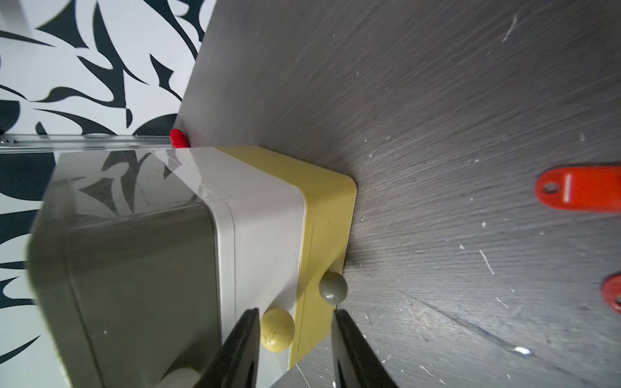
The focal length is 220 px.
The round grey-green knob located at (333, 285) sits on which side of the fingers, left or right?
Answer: right
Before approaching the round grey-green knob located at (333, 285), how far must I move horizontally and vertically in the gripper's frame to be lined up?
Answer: 30 millimetres right, 77 millimetres down
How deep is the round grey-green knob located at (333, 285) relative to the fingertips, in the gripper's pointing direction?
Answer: 88 millimetres
